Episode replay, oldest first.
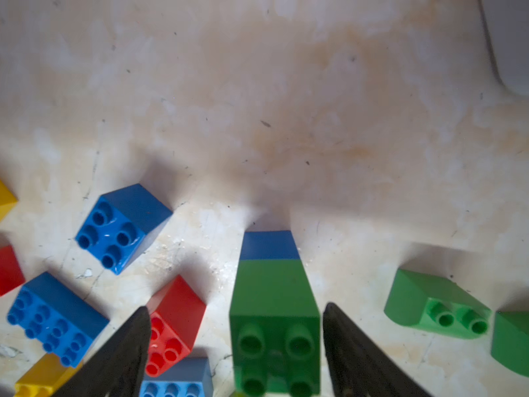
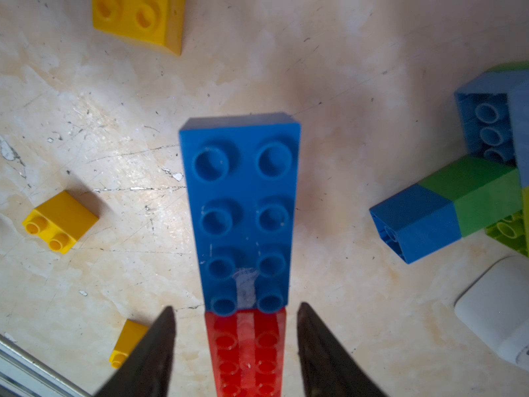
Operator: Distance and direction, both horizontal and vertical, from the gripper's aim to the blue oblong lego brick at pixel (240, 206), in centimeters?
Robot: Right by 0.2 cm, up by 5.6 cm
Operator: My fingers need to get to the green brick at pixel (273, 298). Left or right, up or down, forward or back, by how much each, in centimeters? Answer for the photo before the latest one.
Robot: Right by 1.5 cm, up by 2.0 cm, back by 0.5 cm
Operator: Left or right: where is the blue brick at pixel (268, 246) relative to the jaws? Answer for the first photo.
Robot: Right
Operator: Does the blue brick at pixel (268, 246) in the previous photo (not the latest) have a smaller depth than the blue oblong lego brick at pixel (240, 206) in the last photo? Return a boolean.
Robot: False
